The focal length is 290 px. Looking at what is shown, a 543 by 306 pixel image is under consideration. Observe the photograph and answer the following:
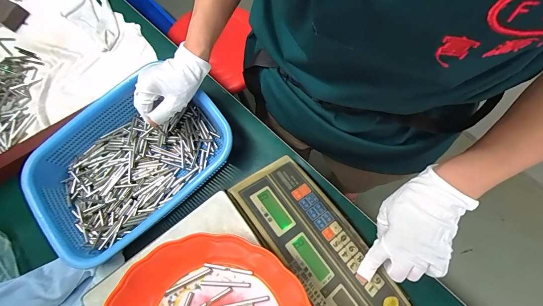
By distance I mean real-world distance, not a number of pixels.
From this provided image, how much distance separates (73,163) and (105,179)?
64mm

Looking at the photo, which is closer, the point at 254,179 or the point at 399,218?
the point at 399,218

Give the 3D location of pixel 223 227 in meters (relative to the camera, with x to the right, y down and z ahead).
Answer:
(-0.055, 0.085, 0.331)

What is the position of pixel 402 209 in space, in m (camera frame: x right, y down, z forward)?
(0.144, 0.062, 0.319)

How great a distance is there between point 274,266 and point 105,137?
363 mm

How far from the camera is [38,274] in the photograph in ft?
1.42

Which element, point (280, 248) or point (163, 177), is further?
point (163, 177)

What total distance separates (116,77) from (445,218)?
24.58 inches

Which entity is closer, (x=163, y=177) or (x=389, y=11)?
(x=389, y=11)

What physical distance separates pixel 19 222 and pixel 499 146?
690 mm

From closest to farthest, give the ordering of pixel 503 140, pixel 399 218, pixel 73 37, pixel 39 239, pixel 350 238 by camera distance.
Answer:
pixel 503 140 → pixel 399 218 → pixel 350 238 → pixel 39 239 → pixel 73 37

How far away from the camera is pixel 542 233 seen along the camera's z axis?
119.3 centimetres

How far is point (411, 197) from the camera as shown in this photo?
0.32 meters

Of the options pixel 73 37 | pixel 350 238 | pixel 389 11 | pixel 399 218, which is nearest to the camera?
pixel 389 11

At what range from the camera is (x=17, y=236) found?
1.582ft

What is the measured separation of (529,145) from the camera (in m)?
0.27

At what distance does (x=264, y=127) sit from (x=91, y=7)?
1.385 ft

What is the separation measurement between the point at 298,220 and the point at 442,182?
16.8 centimetres

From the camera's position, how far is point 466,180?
0.30 m

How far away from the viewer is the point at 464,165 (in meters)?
0.29

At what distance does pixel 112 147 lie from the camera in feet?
1.57

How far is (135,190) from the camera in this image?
1.474ft

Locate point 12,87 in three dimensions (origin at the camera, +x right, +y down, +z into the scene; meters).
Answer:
(-0.474, -0.119, 0.530)
